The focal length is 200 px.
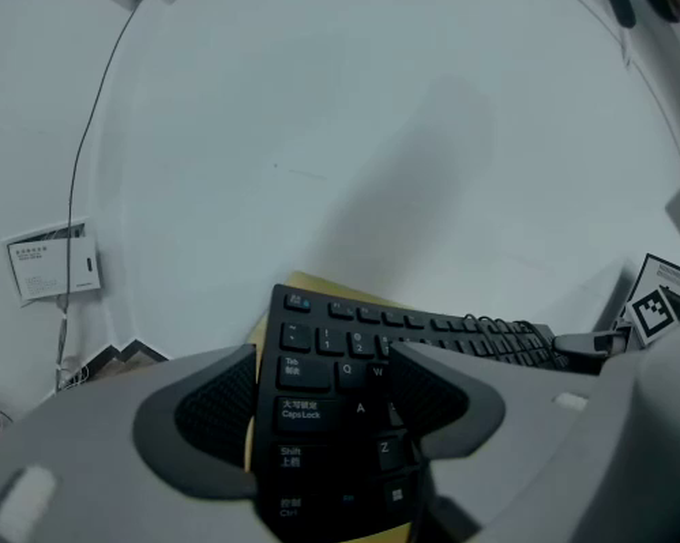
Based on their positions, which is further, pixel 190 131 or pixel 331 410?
pixel 190 131

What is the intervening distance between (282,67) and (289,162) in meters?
0.216

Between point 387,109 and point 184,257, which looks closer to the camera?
point 387,109

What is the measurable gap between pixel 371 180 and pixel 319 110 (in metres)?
0.185

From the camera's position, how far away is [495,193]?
40.6 cm

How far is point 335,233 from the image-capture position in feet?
1.505

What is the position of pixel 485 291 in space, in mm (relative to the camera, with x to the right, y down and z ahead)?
(401, 65, 510)

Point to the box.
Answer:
[52, 260]

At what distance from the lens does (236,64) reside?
0.281m

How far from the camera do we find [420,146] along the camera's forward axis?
376 mm

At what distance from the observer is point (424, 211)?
1.421ft

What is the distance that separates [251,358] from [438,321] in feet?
0.367

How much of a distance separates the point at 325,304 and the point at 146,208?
620mm

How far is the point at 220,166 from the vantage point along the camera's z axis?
38.2cm

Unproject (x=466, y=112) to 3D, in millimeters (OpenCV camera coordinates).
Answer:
(292, -345, 338)

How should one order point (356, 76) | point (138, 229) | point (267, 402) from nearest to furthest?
point (267, 402), point (356, 76), point (138, 229)

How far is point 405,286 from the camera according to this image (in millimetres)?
509

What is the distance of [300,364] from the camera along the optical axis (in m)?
0.093
